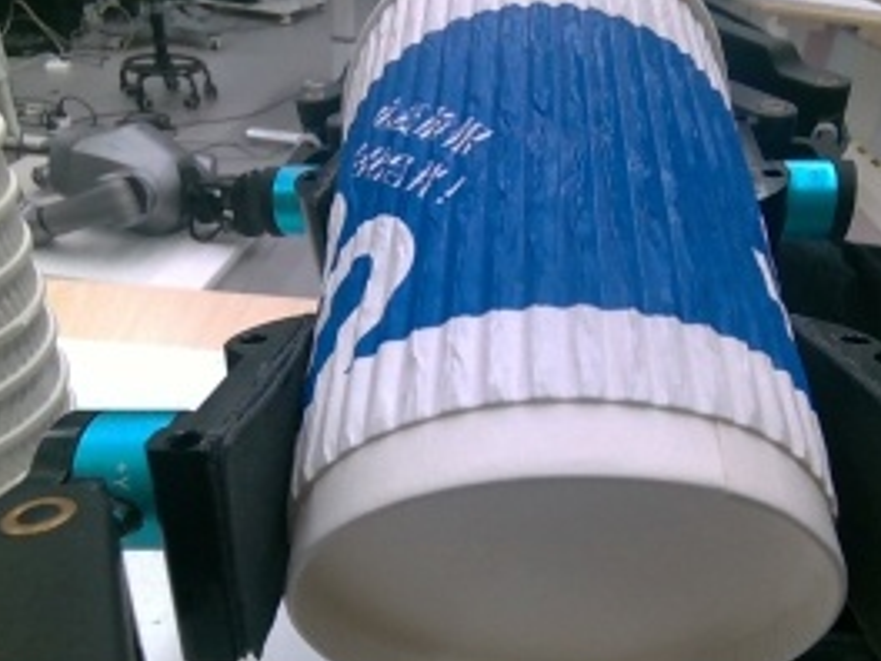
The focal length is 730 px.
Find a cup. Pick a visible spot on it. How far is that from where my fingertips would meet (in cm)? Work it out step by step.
Where the fingertips would meet: pixel (547, 397), depth ~ 11.2 cm
Cup: pixel (565, 562), depth ~ 7.4 cm
Ahead = object depth - fingertip depth = 7.4 - 11.2 = -3.8 cm
Right of the fingertips ~ -0.2 cm
Down from the fingertips ~ 1.5 cm
Straight-line distance = sqrt(ahead**2 + right**2 + down**2) = sqrt((-3.8)**2 + (-0.2)**2 + 1.5**2) = 4.1 cm
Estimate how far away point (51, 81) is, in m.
2.84
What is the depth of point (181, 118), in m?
2.73
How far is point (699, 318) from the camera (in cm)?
7.4
